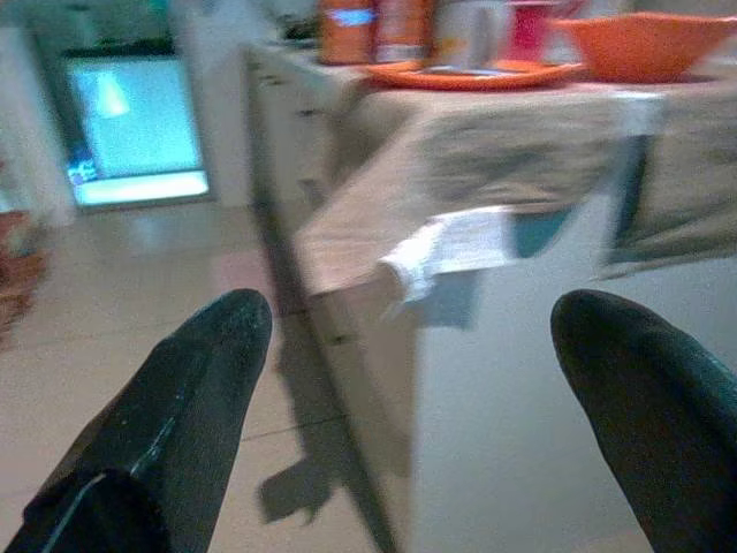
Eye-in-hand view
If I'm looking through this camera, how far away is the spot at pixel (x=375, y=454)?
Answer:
roughly 797 mm
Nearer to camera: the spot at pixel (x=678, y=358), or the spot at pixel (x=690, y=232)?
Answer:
the spot at pixel (x=678, y=358)
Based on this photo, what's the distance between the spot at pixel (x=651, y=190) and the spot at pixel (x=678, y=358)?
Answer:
roughly 462 mm
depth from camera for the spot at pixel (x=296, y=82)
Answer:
roughly 891 mm
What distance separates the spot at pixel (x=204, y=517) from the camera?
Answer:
roughly 72 mm
